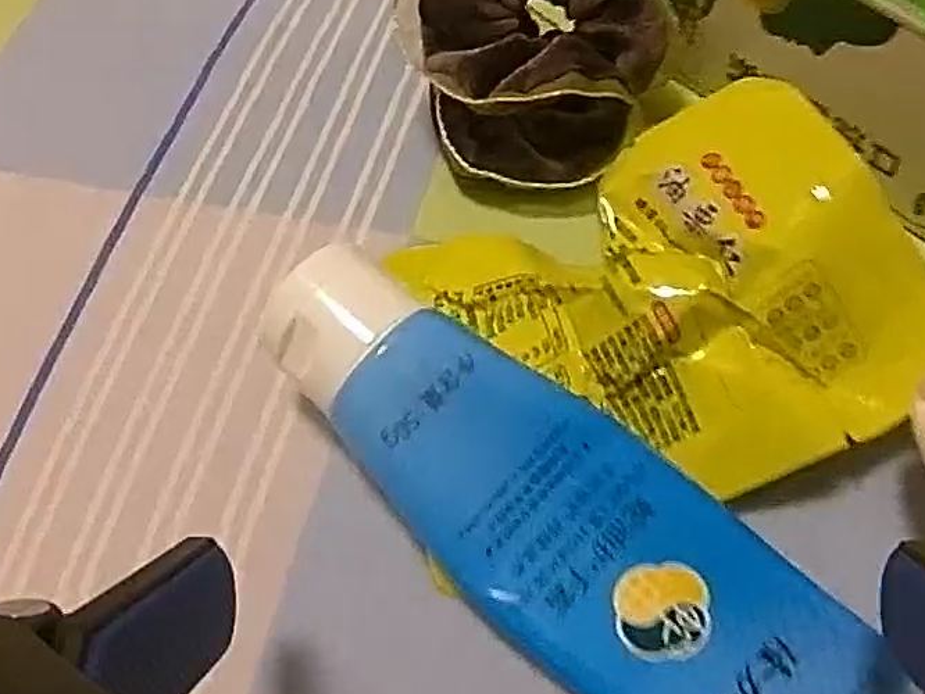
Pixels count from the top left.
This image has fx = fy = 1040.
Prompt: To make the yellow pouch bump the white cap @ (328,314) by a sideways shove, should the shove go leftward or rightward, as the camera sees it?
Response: leftward

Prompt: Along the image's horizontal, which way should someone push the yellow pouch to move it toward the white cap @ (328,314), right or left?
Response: left

